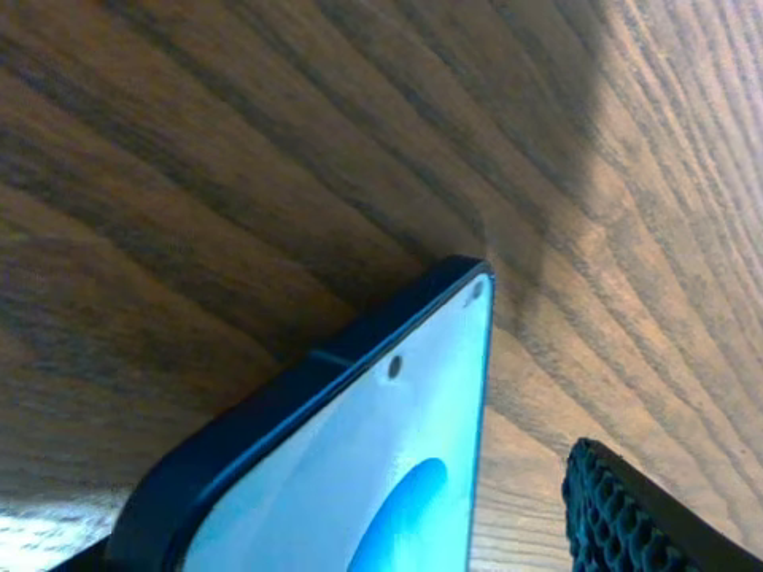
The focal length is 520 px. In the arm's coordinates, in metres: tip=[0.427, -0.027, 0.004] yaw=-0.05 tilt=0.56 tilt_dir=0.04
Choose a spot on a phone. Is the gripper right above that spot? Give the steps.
Phone: at (318, 482)
Spot straight below the gripper: (415, 468)
Error right in the picture ~ -0.022 m
Error up in the picture ~ 0.018 m (measured parallel to the ground, though from here the point appears below the landing spot)
Picture right, in the arm's axes = (cos(yaw), sin(yaw)) = (cos(-0.05), sin(-0.05)) = (0.999, -0.050)
Picture up, in the arm's axes = (-sin(yaw), cos(yaw)) = (0.050, 0.999)
Move = error right * picture right + error up * picture up = -0.022 * (0.999, -0.050) + 0.018 * (0.050, 0.999) = (-0.021, 0.019) m
New position = tip + move = (0.427, -0.027) + (-0.021, 0.019) = (0.406, -0.008) m
Distance to move = sqrt((-0.021)**2 + 0.019**2) = 0.028 m
Lined up (within 0.02 m)? 0.028 >= 0.02, so no
